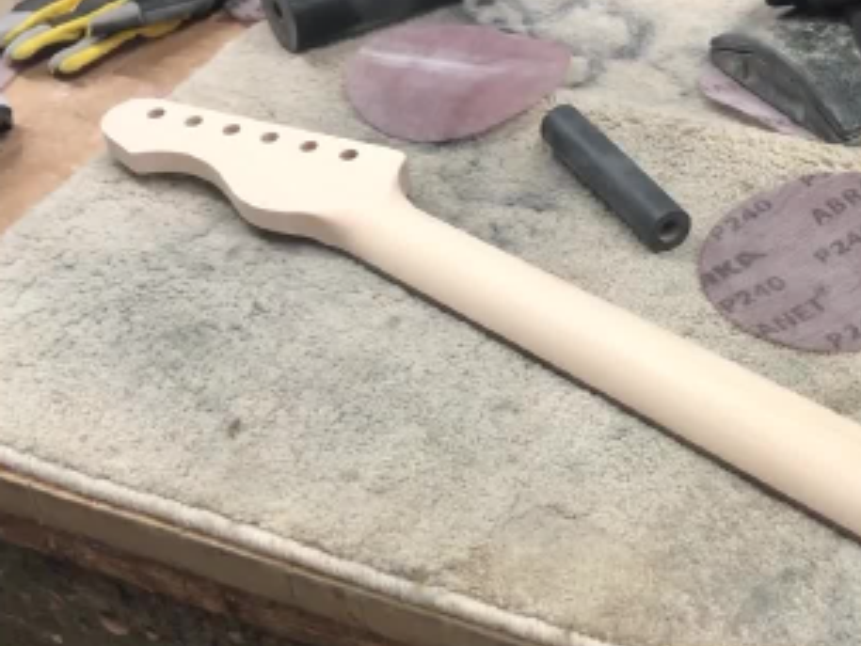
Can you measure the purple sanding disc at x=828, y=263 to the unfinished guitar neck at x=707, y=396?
134 mm or so.
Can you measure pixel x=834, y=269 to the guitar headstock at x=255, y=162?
308 mm or so.
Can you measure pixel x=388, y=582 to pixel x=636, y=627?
116 mm or so.
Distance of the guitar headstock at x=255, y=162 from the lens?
1163 mm from the camera.
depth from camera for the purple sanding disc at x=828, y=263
Approximately 1136 mm.
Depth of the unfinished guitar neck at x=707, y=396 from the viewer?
The unfinished guitar neck at x=707, y=396 sits about 1037 mm away.
